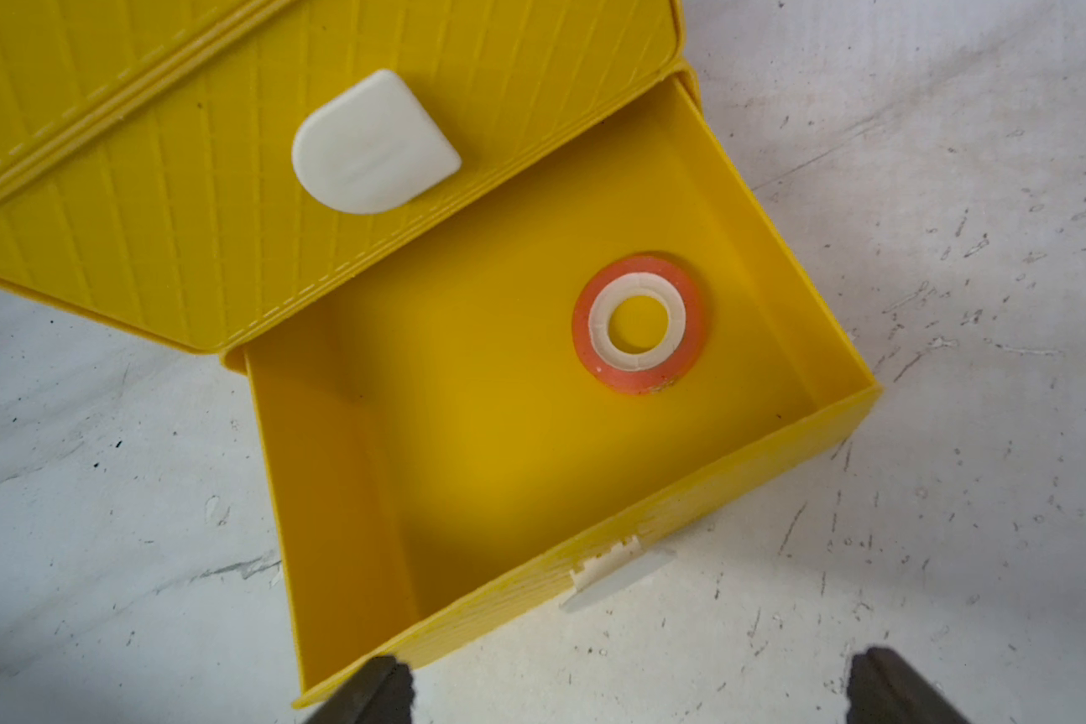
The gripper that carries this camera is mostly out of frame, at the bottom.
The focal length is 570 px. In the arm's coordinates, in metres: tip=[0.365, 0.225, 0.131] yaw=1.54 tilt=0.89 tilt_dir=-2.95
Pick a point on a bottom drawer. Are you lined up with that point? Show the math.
Bottom drawer: at (462, 464)
Going straight down, the gripper lands at: (713, 647)
Error right in the image ≈ -0.101 m
Error up in the image ≈ 0.064 m
Image right, in the arm's axes = (cos(yaw), sin(yaw)) = (cos(1.54), sin(1.54)) = (0.031, 1.000)
Image up, in the arm's axes = (-sin(yaw), cos(yaw)) = (-1.000, 0.031)
Move = error right × image right + error up × image up = -0.101 × (0.031, 1.000) + 0.064 × (-1.000, 0.031) = (-0.067, -0.099) m
New position = tip + move = (0.365, 0.225) + (-0.067, -0.099) = (0.298, 0.126) m
Length of the move = √((-0.067)² + (-0.099)²) = 0.120 m
Lined up (within 0.02 m)? 0.120 ≥ 0.02, so no
